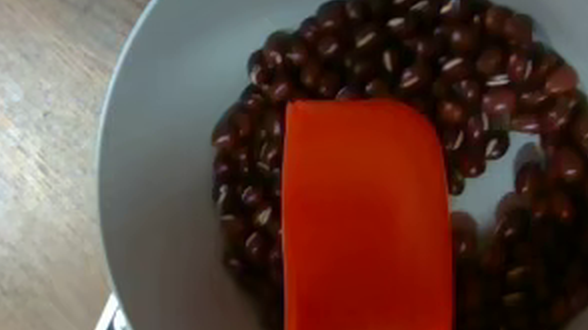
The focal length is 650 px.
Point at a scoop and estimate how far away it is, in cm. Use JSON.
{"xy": [363, 169], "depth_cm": 13.1}
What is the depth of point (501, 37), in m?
0.145
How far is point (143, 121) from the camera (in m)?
0.151
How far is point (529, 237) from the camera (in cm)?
14.8
